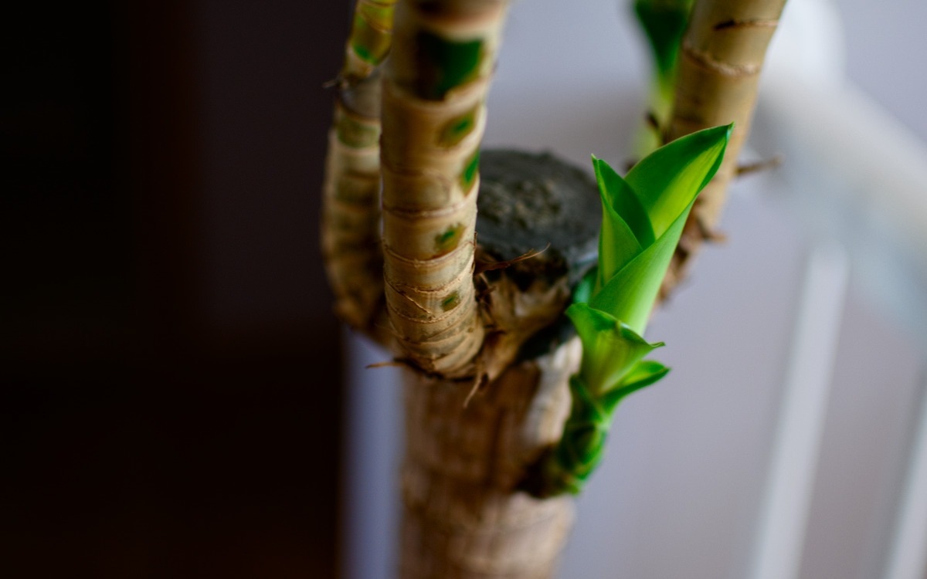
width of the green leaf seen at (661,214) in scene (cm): 2.3
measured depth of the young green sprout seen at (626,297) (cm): 35.9
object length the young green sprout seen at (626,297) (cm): 10.3
